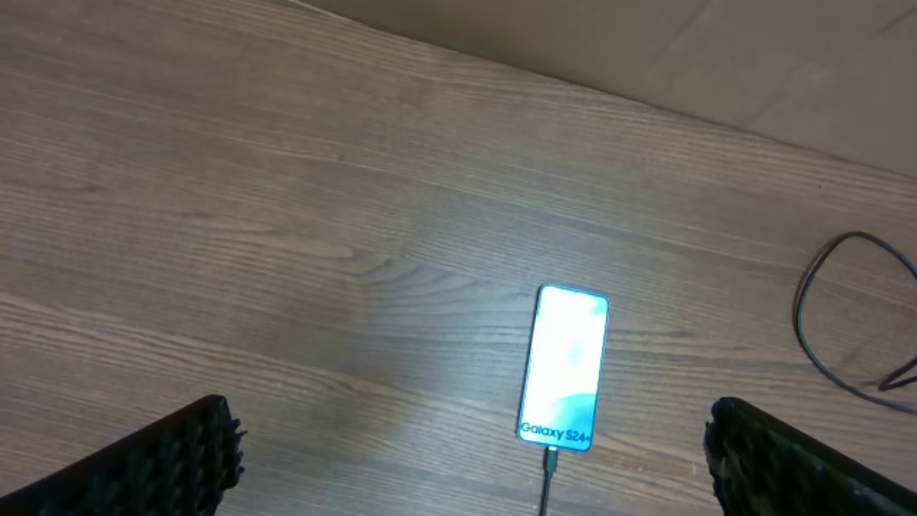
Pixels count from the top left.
What is the current distance between the fingertips and the phone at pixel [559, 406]?
About 40.0 centimeters.
